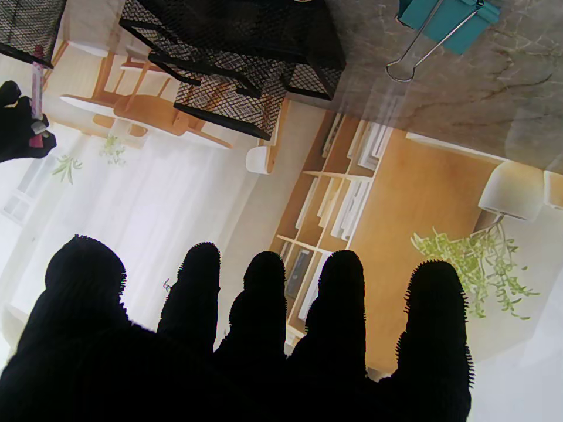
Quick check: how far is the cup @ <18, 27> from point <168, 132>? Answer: Looks like 252 millimeters.
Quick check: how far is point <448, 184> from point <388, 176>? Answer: Looks like 86 millimeters.
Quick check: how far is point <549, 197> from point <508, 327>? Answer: Looks like 189 millimeters.
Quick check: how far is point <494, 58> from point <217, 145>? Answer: Looks like 405 millimeters.
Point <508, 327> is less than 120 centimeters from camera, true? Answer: Yep.
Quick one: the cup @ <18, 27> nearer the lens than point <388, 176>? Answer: Yep.
